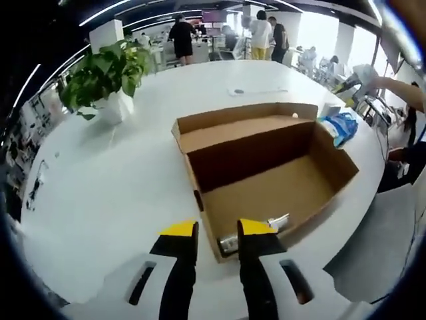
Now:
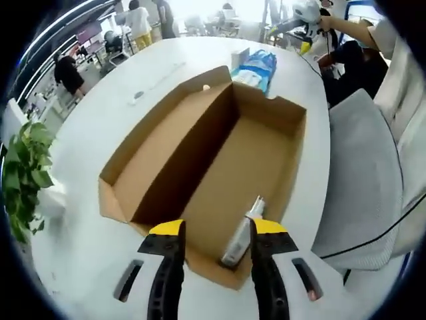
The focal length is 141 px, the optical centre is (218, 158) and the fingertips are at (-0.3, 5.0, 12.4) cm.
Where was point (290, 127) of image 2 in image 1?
[337, 179]
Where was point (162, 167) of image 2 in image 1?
[227, 140]
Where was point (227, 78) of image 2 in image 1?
[313, 116]
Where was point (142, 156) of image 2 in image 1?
[216, 130]
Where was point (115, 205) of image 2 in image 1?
[178, 140]
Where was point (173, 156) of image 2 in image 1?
[241, 140]
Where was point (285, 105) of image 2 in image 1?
[344, 157]
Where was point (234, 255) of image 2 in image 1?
[233, 244]
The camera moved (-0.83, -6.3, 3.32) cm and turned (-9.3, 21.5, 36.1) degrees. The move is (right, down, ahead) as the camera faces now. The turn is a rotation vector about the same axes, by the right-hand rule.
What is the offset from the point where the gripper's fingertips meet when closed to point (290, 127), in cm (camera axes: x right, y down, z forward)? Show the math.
Match in image 1: (337, 179)
Lens distortion: too large to triangulate
Depth by eye ~ 25.9 cm
Right of the camera ~ 15.0 cm
Down from the camera ~ -6.4 cm
Offset = (right, down, depth) - fingertips = (15.0, -6.4, 25.9) - (-0.3, 5.0, 12.4) = (15.3, -11.4, 13.5) cm
Between the fingers? no
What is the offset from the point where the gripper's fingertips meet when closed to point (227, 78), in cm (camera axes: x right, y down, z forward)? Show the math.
Match in image 1: (313, 116)
Lens distortion: too large to triangulate
Depth by eye ~ 24.8 cm
Right of the camera ~ 1.8 cm
Down from the camera ~ -16.0 cm
Offset = (right, down, depth) - fingertips = (1.8, -16.0, 24.8) - (-0.3, 5.0, 12.4) = (2.1, -21.0, 12.4) cm
Between the fingers? no
